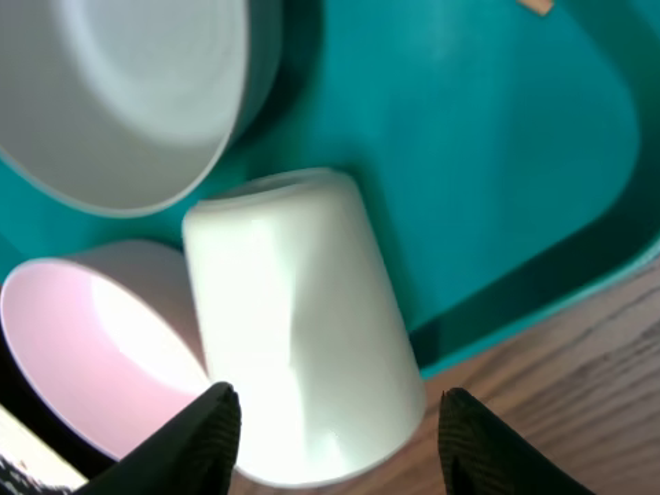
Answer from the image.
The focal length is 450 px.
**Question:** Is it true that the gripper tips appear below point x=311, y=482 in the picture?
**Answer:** no

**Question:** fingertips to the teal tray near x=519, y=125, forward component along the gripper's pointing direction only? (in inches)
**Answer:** roughly 2.8 in

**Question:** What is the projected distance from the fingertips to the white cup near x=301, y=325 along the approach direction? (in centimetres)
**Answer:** roughly 3.4 cm

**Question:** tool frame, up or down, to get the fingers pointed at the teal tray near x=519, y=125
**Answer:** up

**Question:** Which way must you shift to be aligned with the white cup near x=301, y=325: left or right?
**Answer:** left

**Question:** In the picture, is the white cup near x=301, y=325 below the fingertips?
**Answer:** no

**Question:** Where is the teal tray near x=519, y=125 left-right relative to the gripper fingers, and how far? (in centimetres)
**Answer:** 5.6 cm to the right

